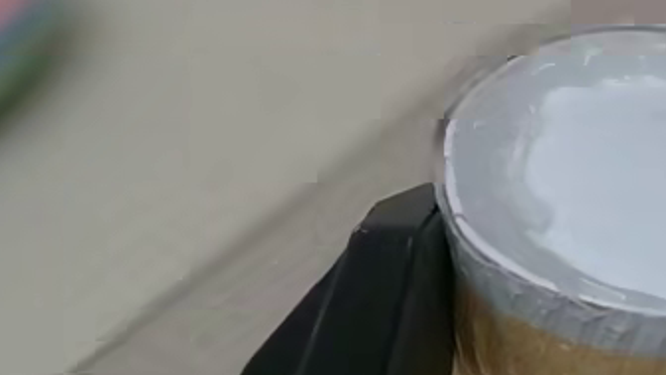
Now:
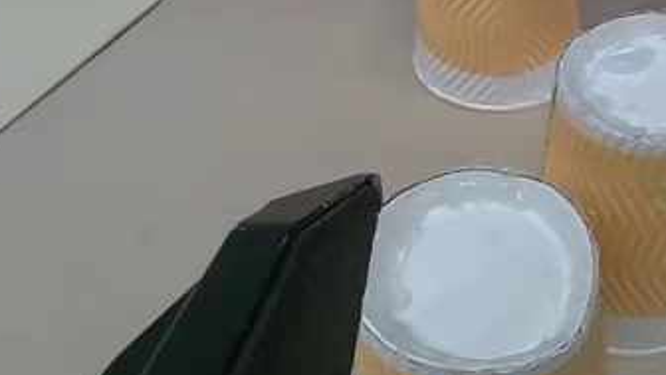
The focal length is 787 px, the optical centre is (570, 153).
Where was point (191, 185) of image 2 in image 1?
hidden
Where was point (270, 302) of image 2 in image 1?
on the gripper
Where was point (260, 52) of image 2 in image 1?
hidden
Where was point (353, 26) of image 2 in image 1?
out of view
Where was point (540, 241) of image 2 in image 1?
moved
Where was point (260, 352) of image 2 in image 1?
on the gripper
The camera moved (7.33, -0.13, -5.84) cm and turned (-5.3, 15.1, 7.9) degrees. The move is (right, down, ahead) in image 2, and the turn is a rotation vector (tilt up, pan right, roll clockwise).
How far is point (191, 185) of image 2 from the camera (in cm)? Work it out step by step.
Match in image 1: hidden, so can't triangulate
Depth ≈ 28.0 cm
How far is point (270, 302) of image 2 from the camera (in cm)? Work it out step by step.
Match in image 1: it moves with the camera, so can't triangulate
Depth ≈ 6.8 cm
